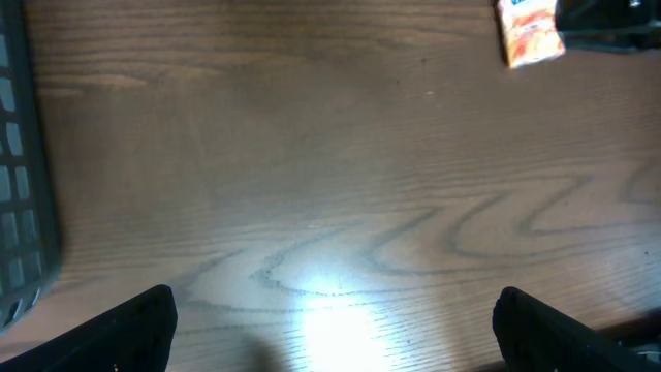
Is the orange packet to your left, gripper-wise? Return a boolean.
False

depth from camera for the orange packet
37.2 cm

